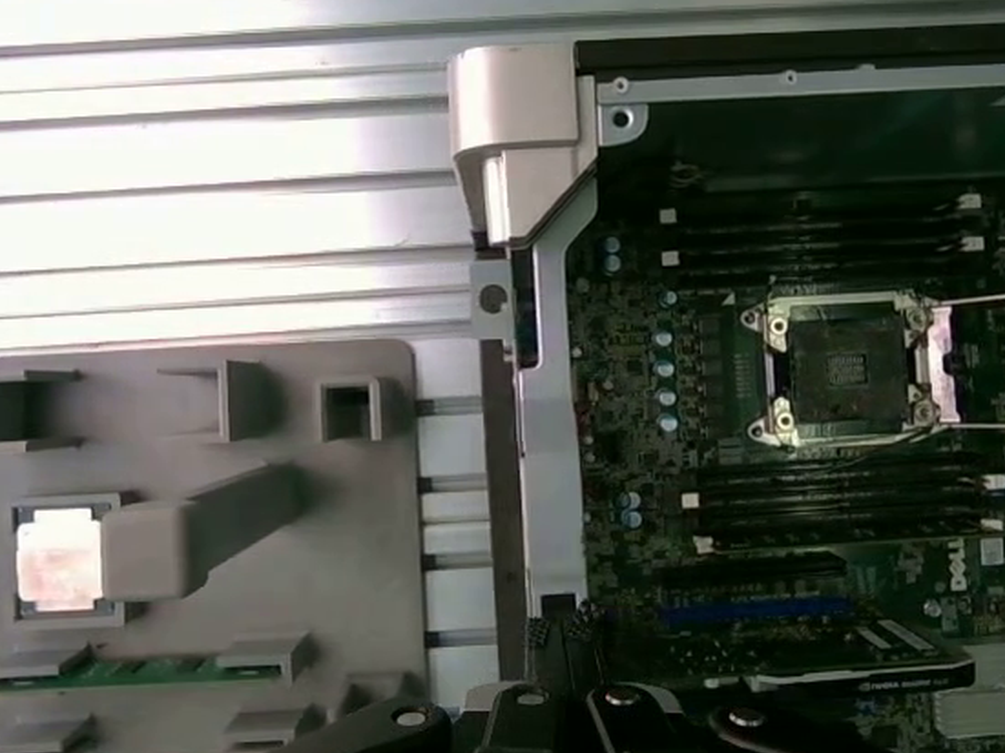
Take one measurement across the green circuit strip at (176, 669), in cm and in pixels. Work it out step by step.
Physical size ≈ 13.0 cm
Edges: (7, 678), (278, 665)
Size in the image = √((278 − 7)² + (678 − 665)²) = 271 px
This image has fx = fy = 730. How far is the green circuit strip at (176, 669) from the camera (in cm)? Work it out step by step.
Depth = focal length × physical size / size in the image = 730 × 13.0 / 271 = 35.0 cm
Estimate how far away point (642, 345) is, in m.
0.36
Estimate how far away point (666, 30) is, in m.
0.38
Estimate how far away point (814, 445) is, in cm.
35.6
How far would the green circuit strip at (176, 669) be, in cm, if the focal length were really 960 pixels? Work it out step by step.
Depth = focal length × physical size / size in the image = 960 × 13.0 / 271 = 46.1 cm
